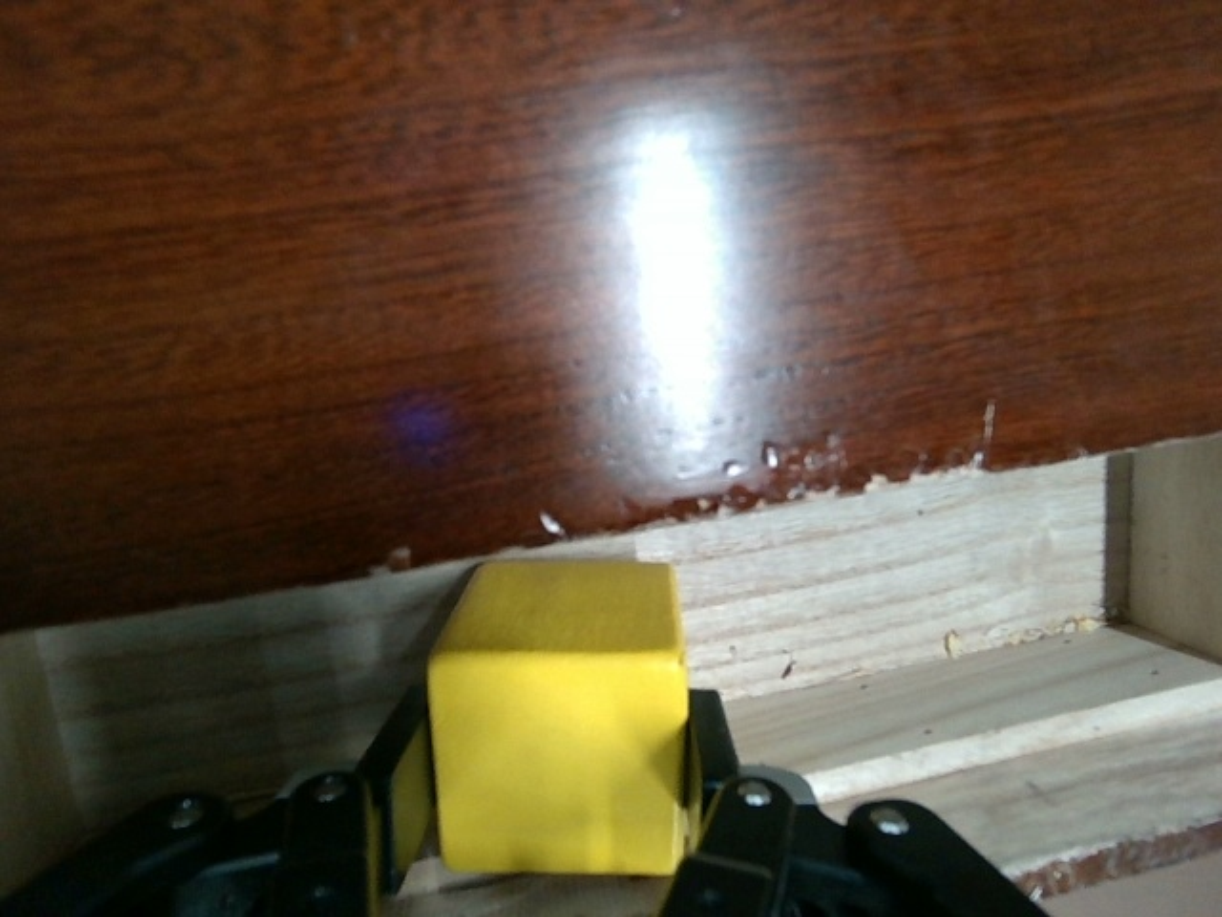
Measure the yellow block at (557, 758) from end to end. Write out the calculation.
Actual size ≈ 6.7 cm
Opposite edges: (557, 562), (557, 872)
Size in pixels = 872 - 562 = 310 px
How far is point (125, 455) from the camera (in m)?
0.092
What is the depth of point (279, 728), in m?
0.182
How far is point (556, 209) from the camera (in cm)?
9.9
